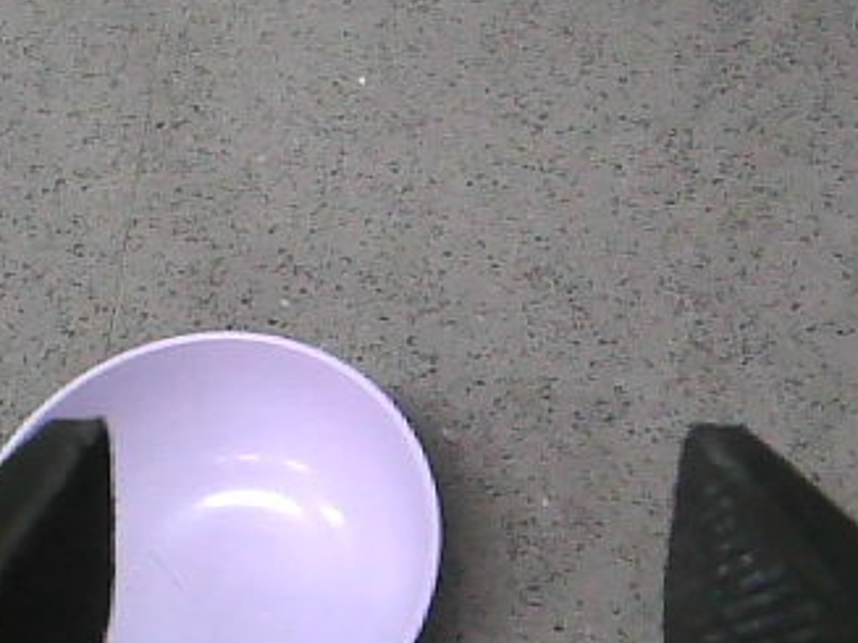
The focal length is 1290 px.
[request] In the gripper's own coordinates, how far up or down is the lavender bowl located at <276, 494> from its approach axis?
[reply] 169 millimeters down.
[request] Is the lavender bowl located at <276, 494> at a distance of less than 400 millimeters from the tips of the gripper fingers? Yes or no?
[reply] Yes.
